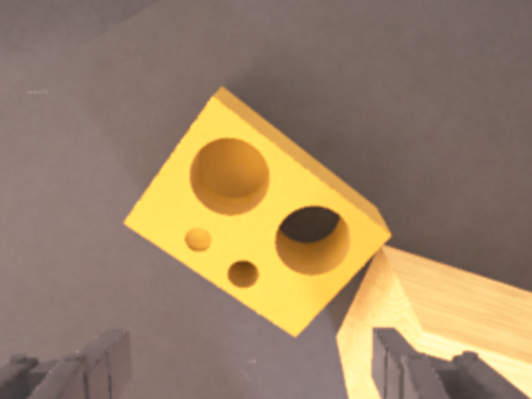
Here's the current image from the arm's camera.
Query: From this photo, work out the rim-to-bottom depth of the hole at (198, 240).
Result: Roughly 5 mm.
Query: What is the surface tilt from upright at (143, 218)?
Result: Roughly 90 degrees.
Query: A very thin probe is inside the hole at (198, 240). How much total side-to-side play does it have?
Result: Roughly 15 mm.
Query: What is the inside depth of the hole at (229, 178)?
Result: Roughly 31 mm.
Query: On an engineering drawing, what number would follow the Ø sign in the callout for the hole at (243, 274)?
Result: Roughly 18 mm.
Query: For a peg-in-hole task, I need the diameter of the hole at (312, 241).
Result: Roughly 43 mm.
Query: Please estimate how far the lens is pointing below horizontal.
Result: Roughly 72 degrees.
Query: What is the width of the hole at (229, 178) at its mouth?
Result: Roughly 43 mm.
